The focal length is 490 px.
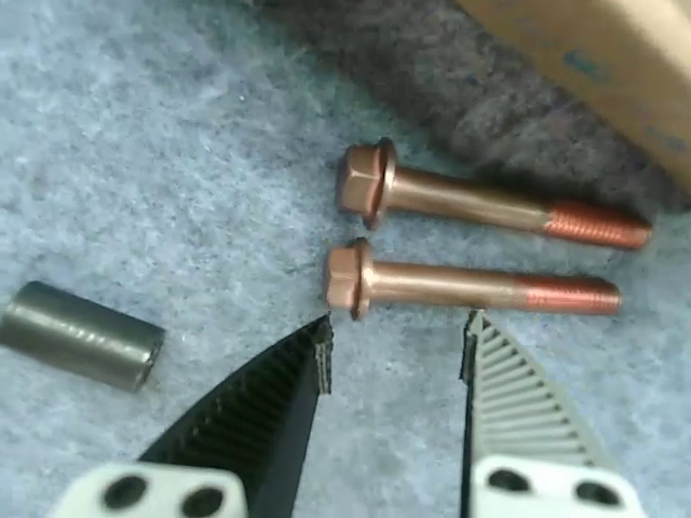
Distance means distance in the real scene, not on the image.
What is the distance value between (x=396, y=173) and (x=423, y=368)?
58mm

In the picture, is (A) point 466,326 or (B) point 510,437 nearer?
(B) point 510,437

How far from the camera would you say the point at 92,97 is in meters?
0.11

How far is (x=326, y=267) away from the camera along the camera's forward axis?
0.12m

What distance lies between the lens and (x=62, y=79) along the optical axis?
10.7 cm

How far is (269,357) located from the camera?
11.2cm

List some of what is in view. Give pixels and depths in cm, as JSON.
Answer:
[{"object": "loose dark sleeve", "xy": [82, 334], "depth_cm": 11.5}]

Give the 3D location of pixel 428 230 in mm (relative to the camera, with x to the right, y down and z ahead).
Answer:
(21, -7, 121)

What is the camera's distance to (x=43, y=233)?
0.393 feet

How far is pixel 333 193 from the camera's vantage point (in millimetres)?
118

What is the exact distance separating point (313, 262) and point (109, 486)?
0.218 ft

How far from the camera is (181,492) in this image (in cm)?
7.2

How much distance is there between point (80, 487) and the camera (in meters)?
0.07

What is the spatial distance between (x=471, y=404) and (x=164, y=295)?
8.0cm

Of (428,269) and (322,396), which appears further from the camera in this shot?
(322,396)

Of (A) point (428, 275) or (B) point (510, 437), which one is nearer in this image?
(B) point (510, 437)

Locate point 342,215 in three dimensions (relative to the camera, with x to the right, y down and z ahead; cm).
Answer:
(-0.1, -1.1, 12.0)
